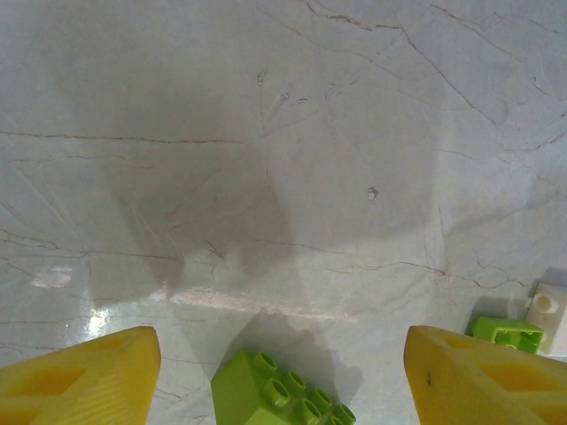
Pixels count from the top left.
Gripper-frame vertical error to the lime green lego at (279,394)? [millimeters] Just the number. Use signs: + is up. -30
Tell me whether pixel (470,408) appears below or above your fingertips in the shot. below
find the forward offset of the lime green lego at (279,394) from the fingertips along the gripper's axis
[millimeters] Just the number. 8
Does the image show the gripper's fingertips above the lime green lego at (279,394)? yes
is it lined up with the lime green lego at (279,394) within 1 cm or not no
